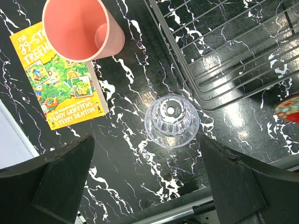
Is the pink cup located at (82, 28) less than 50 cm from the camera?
Yes
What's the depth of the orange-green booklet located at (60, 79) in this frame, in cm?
Close to 35.3 cm.
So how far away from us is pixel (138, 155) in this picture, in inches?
Maybe 15.8 in.
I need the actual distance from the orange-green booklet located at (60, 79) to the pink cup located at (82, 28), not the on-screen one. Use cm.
About 11.0 cm.
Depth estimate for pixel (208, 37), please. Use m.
The camera is 0.323 m from pixel (208, 37).
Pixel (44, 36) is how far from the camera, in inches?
Estimated at 13.1 in.
